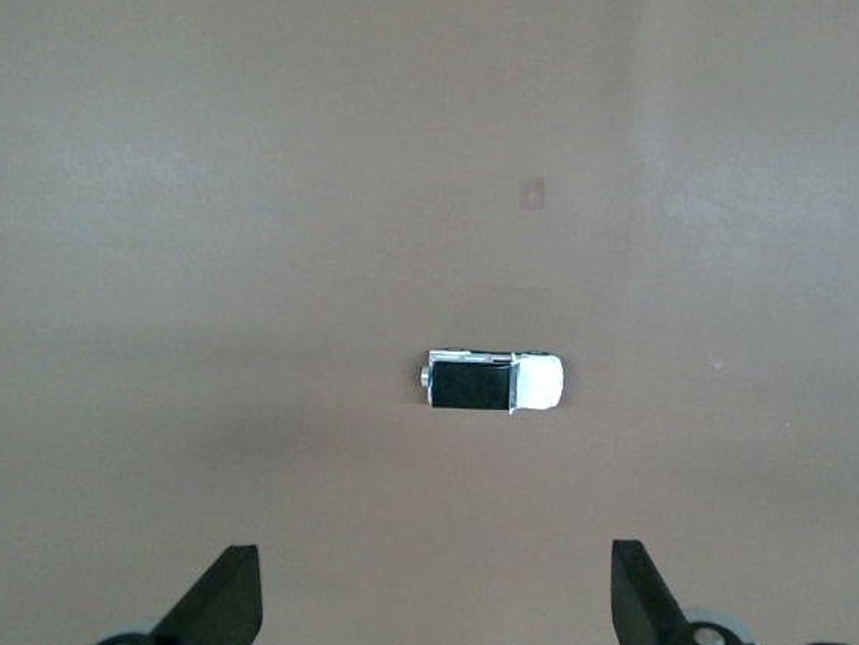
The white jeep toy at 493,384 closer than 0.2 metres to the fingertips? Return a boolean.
False

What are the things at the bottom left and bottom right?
Gripper fingers

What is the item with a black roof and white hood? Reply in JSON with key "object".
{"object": "toy jeep"}

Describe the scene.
A small toy vehicle sits on a plain, slightly shiny beige-grey surface, seen from above. Two dark gripper fingers reach in from the bottom edge. The rest of the surface is empty apart from a few faint marks and reflections.

